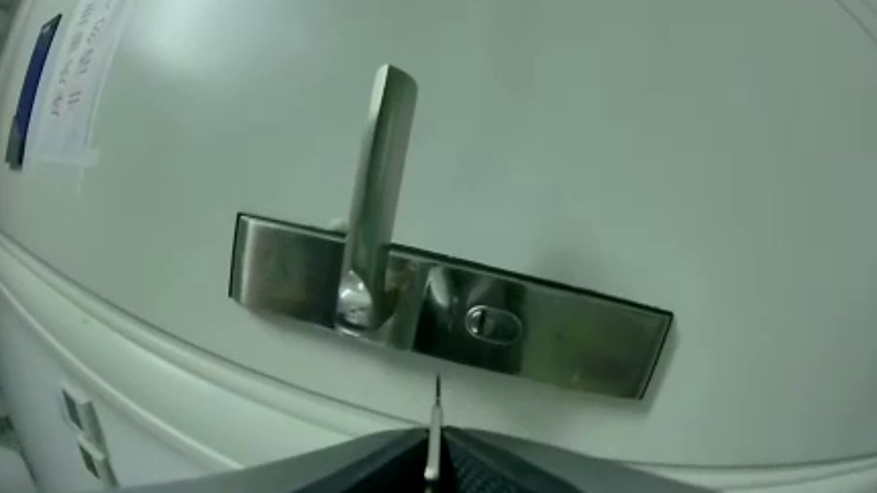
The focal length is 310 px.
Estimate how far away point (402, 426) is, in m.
0.220
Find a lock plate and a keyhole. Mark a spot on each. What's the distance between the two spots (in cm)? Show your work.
Lock plate: at (600, 343), depth: about 18.7 cm
Keyhole: at (492, 322), depth: about 19.2 cm
Difference across the image: about 7.4 cm
Depth difference = 19.2 - 18.7 = 0.5 cm
Total distance = sqrt(difference across the image^2 + depth difference^2) = sqrt(7.4^2 + 0.5^2) = 7.4 cm
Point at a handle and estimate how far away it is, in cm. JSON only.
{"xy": [380, 180], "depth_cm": 13.3}
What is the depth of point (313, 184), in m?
0.203
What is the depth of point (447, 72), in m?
0.184
